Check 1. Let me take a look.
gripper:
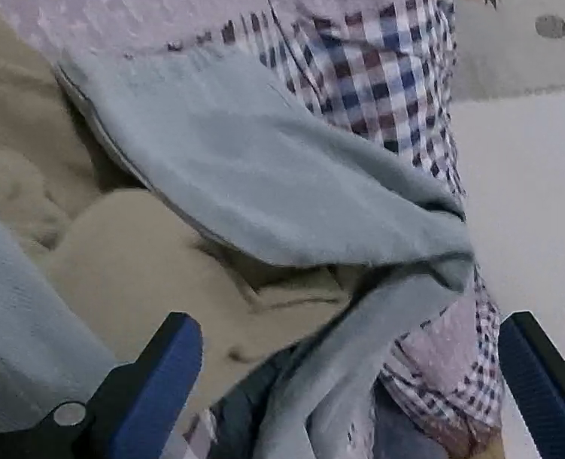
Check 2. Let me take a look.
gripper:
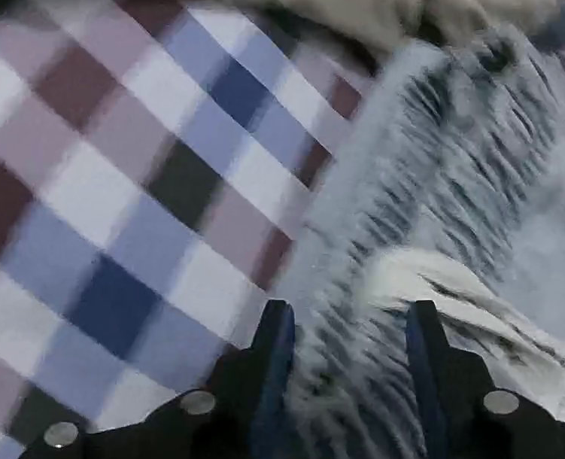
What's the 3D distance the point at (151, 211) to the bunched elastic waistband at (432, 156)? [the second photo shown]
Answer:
Estimated: 11.5 cm.
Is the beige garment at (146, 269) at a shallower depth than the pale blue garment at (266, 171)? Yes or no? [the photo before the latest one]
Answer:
yes
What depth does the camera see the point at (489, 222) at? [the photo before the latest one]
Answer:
Its depth is about 131.6 cm.
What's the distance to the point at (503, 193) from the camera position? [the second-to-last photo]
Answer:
Approximately 125.2 cm.
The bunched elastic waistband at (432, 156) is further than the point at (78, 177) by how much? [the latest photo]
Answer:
My estimate is 5.2 cm.
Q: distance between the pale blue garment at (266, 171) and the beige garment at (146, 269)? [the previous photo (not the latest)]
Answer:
My estimate is 9.7 cm.
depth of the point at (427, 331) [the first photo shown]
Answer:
Close to 95.3 cm.
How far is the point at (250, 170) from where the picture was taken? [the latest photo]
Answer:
17.5 cm.
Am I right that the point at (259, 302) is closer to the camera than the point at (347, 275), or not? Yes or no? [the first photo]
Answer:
yes
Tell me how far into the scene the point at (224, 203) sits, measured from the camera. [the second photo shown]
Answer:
Its depth is about 16.5 cm.
